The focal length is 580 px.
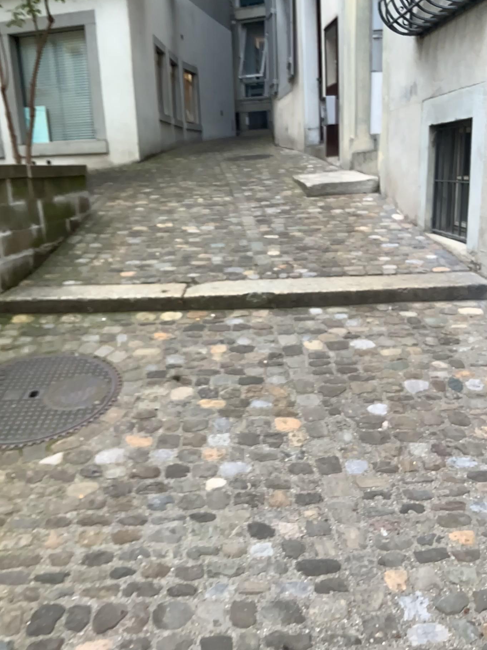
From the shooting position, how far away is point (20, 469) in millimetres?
2038

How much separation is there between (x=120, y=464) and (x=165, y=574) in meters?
0.51

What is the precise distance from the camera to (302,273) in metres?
3.50

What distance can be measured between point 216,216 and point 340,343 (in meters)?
2.28

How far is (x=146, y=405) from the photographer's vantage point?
2.38 meters

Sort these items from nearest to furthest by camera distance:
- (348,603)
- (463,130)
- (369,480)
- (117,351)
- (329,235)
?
(348,603) < (369,480) < (117,351) < (463,130) < (329,235)

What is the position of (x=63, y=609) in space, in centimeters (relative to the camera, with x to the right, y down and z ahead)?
(-48, 77, 156)

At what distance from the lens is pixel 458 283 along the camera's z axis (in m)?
3.27

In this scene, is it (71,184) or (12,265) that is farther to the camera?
(71,184)

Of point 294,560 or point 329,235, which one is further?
point 329,235

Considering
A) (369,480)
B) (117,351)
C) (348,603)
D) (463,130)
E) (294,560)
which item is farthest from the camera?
(463,130)

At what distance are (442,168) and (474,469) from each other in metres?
2.46

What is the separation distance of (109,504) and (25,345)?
1298 mm

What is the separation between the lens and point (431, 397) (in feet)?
7.82

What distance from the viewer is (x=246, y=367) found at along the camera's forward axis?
2.63 m

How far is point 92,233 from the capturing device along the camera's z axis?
174 inches

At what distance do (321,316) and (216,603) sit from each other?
1.80 m

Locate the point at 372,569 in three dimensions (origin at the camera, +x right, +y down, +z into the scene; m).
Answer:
(0.37, 0.70, 1.66)

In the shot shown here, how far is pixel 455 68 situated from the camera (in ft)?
11.3

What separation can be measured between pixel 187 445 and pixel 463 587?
1029 millimetres

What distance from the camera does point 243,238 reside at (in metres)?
4.20

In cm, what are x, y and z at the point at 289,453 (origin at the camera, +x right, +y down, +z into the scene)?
(17, 47, 211)

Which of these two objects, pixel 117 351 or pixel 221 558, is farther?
pixel 117 351
